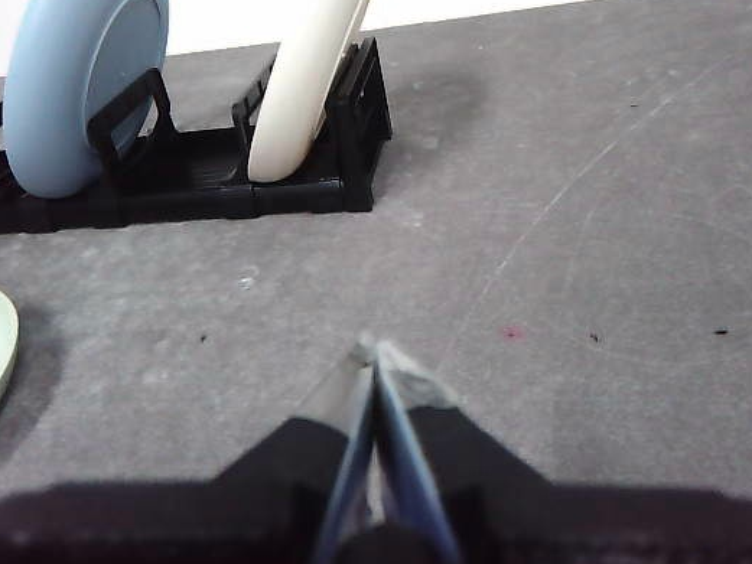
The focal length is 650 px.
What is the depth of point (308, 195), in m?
0.432
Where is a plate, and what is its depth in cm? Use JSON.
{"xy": [94, 28], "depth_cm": 38.2}
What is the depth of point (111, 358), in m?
0.346
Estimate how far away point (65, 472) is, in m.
0.286
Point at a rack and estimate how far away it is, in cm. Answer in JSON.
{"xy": [178, 176], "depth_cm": 49.9}
